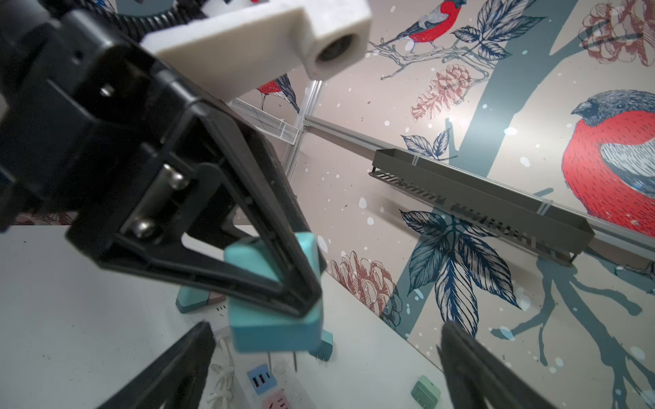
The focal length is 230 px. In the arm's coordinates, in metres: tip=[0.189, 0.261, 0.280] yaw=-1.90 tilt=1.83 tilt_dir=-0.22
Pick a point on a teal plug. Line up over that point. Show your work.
Teal plug: at (264, 330)
Spot straight below the gripper: (319, 341)
Error right in the picture ≈ -0.022 m
Error up in the picture ≈ 0.003 m
Picture right, in the arm's axes = (cos(yaw), sin(yaw)) = (cos(-1.90), sin(-1.90)) = (-0.323, -0.946)
Picture up, in the arm's axes = (-sin(yaw), cos(yaw)) = (0.946, -0.323)
Move = error right × picture right + error up × picture up = -0.022 × (-0.323, -0.946) + 0.003 × (0.946, -0.323) = (0.010, 0.020) m
New position = tip + move = (0.189, 0.261) + (0.010, 0.020) = (0.199, 0.281) m
Distance to move = √(0.010² + 0.020²) = 0.022 m
Lined up before moving (within 0.02 m)? 0.022 ≥ 0.02, so no
